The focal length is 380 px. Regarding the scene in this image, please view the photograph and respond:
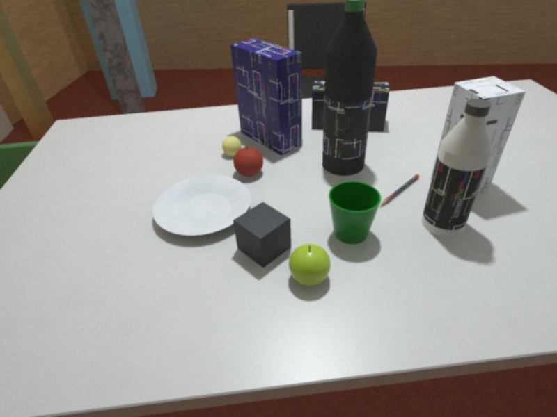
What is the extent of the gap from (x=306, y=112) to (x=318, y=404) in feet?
3.017

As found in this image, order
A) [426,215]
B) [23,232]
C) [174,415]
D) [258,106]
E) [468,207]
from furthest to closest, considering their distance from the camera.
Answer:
[174,415] → [258,106] → [23,232] → [426,215] → [468,207]

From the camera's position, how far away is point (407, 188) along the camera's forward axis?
719 mm

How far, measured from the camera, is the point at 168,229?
629mm

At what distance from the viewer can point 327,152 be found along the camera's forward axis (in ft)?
2.462

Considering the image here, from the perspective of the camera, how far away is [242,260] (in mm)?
592

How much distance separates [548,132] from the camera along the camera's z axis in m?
0.861

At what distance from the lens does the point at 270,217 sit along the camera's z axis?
57.5 cm

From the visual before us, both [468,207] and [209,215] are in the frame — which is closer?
[468,207]

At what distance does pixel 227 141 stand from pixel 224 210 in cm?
20.0

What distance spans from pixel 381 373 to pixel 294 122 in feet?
1.764

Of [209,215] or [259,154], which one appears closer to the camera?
[209,215]

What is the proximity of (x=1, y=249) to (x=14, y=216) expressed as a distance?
93 mm

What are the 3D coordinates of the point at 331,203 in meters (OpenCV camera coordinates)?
(0.081, -0.007, 0.573)

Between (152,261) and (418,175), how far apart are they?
0.517m

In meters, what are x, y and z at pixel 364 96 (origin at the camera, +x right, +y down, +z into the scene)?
(0.152, -0.198, 0.664)

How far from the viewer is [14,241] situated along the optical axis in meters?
0.652

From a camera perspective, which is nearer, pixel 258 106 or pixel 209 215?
pixel 209 215

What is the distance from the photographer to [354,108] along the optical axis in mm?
671

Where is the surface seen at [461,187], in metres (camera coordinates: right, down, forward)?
(0.268, -0.031, 0.550)

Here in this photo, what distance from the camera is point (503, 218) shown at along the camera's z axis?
0.641 metres

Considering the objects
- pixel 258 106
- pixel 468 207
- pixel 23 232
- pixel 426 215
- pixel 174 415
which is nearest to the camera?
pixel 468 207

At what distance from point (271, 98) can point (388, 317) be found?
48.5cm
